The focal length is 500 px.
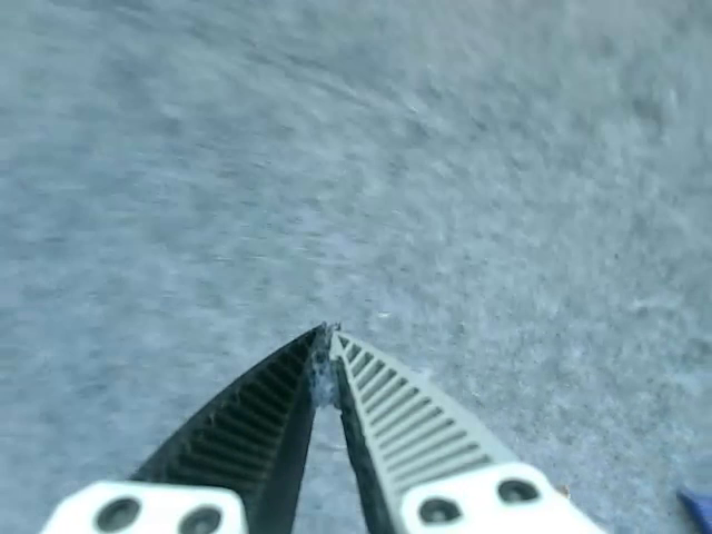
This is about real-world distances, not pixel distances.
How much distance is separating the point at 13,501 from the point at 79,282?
3.66 inches

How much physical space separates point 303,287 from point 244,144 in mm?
57

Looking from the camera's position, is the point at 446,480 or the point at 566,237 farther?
the point at 566,237

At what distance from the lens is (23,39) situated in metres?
0.192

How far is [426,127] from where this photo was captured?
179mm

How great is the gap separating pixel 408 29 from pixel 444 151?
45mm

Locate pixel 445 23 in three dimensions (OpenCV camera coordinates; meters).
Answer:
(0.032, -0.086, 0.177)

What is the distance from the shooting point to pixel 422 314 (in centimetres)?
18.2

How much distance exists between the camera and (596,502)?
0.588 ft

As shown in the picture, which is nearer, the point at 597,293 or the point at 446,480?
the point at 446,480

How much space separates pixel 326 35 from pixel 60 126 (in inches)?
4.19

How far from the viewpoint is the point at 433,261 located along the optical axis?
0.181 m

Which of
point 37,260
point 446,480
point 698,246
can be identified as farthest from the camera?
point 37,260

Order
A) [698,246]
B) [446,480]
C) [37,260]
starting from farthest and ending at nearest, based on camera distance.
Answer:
1. [37,260]
2. [698,246]
3. [446,480]

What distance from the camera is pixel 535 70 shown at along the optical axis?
175mm

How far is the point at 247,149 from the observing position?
18.6 cm

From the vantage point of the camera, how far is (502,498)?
7.4 centimetres

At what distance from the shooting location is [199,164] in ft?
0.615

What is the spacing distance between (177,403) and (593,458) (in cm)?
15.3

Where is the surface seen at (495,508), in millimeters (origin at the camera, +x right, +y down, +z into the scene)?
(19, 33, 70)

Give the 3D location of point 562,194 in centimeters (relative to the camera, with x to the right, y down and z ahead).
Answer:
(7.2, -2.6, 17.6)

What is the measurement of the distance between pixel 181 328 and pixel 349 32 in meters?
0.125
